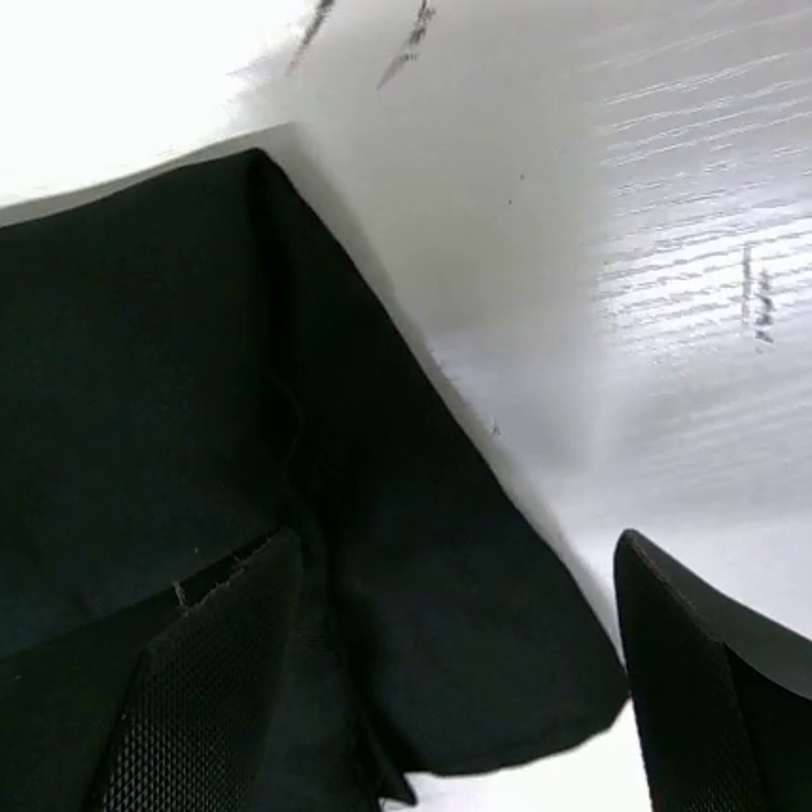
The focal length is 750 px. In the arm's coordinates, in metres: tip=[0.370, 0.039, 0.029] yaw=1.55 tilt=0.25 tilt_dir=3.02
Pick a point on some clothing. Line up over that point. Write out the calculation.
Clothing: at (141, 379)
Spot straight below the gripper: (456, 495)
Error right in the image ≈ -0.056 m
Error up in the image ≈ 0.035 m
Image right, in the arm's axes = (cos(yaw), sin(yaw)) = (cos(1.55), sin(1.55)) = (0.021, 1.000)
Image up, in the arm's axes = (-sin(yaw), cos(yaw)) = (-1.000, 0.021)
Move = error right × image right + error up × image up = -0.056 × (0.021, 1.000) + 0.035 × (-1.000, 0.021) = (-0.036, -0.055) m
Target = tip + move = (0.370, 0.039) + (-0.036, -0.055) = (0.334, -0.016) m
Length of the move = √((-0.036)² + (-0.055)²) = 0.066 m
Lined up before the move (within 0.02 m)? 0.066 ≥ 0.02, so no
